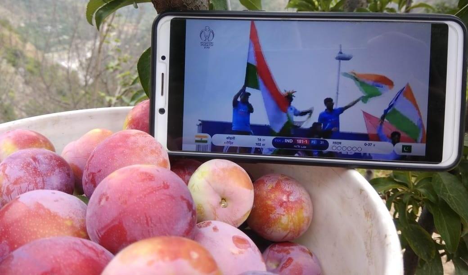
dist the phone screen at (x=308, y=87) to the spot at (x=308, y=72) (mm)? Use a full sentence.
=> Measured in 3D, the distance from the phone screen at (x=308, y=87) to the spot at (x=308, y=72) is 8 millimetres.
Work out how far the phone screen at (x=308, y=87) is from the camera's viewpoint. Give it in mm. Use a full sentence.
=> The distance between the lens and the phone screen at (x=308, y=87) is 248 millimetres.
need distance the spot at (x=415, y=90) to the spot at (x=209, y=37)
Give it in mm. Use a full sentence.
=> Taking depth into account, the spot at (x=415, y=90) and the spot at (x=209, y=37) are 103 millimetres apart.
